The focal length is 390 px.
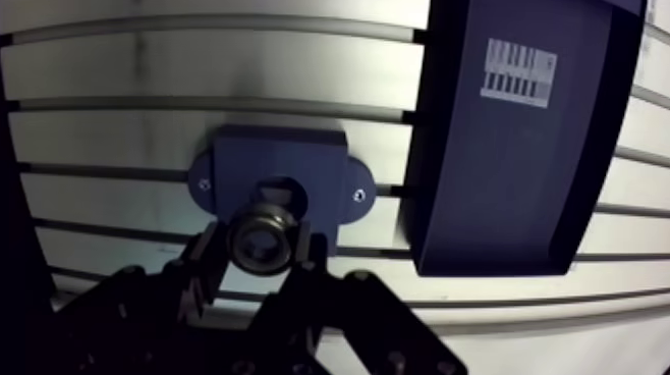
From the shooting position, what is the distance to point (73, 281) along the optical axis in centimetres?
28.3

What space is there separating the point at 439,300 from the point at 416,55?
0.19m

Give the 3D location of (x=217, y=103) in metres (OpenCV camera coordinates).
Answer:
(-0.071, -0.051, 0.227)

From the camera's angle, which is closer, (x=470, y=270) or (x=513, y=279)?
(x=470, y=270)

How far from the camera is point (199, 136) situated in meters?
0.23

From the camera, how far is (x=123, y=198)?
0.813ft

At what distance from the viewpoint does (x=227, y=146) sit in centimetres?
20.9

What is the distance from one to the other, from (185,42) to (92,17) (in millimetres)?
68

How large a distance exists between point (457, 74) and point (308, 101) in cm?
8.9

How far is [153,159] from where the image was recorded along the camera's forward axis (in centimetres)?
23.6

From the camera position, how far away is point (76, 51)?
199 millimetres

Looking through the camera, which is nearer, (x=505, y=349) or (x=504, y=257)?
(x=504, y=257)

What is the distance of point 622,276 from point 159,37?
440 mm

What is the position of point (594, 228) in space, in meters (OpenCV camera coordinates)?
(0.219, 0.033, 0.275)

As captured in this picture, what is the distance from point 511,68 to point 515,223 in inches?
4.43

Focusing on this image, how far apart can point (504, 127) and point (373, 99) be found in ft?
0.28

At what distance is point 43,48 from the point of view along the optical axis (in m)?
0.20

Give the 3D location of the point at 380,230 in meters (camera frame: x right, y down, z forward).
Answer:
(0.031, 0.030, 0.266)

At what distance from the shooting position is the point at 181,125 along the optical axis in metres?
0.23

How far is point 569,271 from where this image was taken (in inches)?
11.60

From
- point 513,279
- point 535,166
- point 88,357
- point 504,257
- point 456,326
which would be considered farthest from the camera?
point 456,326

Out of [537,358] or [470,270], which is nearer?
[470,270]

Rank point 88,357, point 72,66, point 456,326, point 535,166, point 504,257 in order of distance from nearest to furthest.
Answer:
1. point 88,357
2. point 72,66
3. point 535,166
4. point 504,257
5. point 456,326
